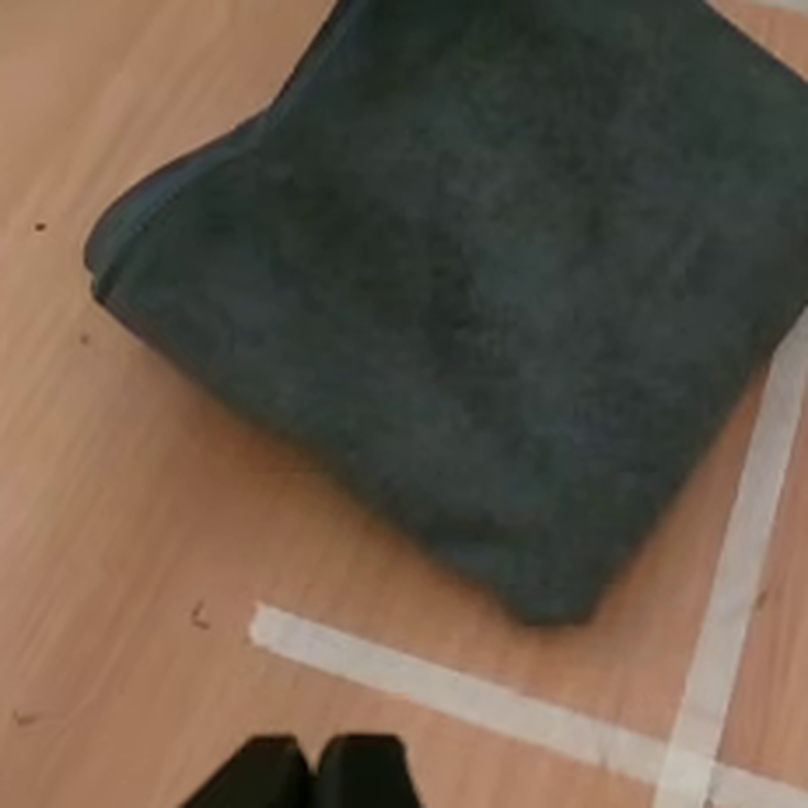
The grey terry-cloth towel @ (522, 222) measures 15.0 cm across.
